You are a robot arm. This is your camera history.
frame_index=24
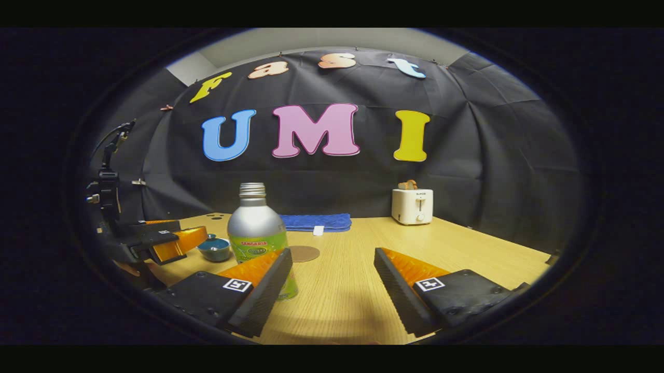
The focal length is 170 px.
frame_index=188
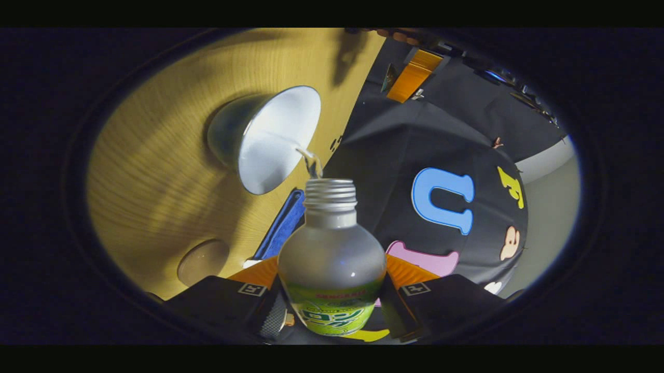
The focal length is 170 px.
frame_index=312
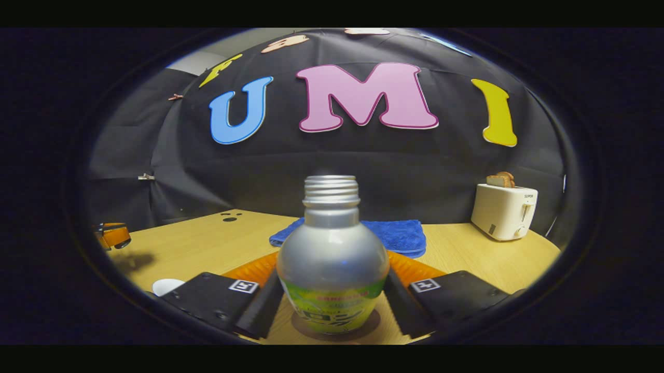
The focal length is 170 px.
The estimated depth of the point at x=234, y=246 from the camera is 12.8 inches.
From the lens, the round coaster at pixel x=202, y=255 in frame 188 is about 4.1 inches away.
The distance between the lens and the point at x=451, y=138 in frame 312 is 12.9 inches.
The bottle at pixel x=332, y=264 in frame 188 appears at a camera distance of 2.5 inches.
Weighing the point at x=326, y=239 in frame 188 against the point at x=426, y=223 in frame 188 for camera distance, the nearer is the point at x=326, y=239 in frame 188.
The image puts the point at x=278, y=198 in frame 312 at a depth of 20.9 inches.
